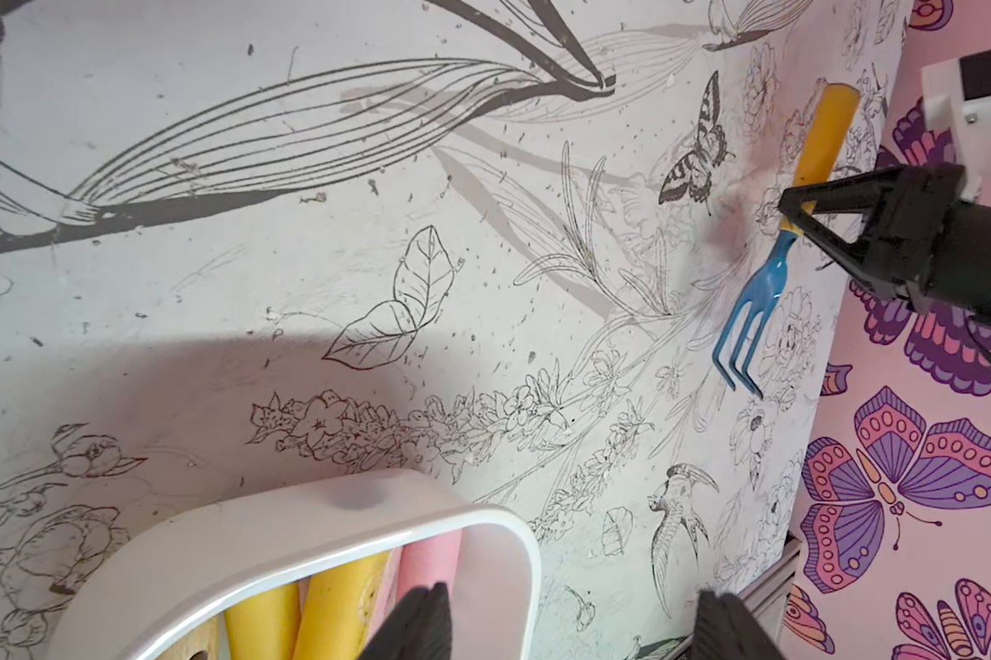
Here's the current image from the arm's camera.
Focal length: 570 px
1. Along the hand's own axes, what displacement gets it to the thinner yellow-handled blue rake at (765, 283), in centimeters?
right 14.9, then down 10.4, then forward 34.7
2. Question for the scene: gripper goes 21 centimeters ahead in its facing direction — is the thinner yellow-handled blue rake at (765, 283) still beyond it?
yes
